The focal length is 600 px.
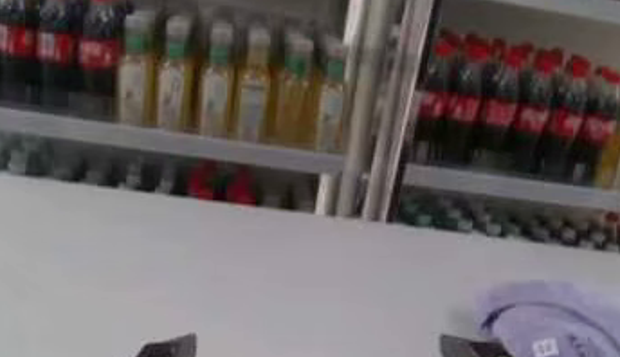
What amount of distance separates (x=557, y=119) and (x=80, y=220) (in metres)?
0.983

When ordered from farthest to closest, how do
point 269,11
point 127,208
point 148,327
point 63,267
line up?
point 269,11 → point 127,208 → point 63,267 → point 148,327

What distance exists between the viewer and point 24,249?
0.427 metres

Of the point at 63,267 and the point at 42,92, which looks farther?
the point at 42,92

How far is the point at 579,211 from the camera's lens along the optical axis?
149.7cm

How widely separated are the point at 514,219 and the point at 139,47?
0.936 meters

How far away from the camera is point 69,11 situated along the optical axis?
102.0 centimetres

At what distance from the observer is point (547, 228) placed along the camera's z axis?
55.87 inches

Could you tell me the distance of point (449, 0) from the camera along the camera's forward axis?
1.427m

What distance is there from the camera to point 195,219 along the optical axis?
53.3 cm

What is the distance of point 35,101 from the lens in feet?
3.474

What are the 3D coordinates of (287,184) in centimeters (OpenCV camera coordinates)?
(-5.3, 1.6, 136.7)

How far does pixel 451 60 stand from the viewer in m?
1.143

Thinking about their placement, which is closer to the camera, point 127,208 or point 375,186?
point 127,208

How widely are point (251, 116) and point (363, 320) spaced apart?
0.728 meters

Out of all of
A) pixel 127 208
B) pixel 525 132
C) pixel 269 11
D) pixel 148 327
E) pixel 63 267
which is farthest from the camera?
pixel 269 11

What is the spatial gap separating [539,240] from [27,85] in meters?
1.105

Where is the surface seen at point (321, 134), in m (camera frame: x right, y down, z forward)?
(0.021, -0.082, 1.125)

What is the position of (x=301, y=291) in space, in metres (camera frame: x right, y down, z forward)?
(-0.007, 0.085, 0.446)

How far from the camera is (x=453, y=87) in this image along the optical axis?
1.156 metres

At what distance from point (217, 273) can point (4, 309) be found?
0.496ft

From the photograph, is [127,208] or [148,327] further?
[127,208]

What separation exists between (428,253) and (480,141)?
2.242 feet
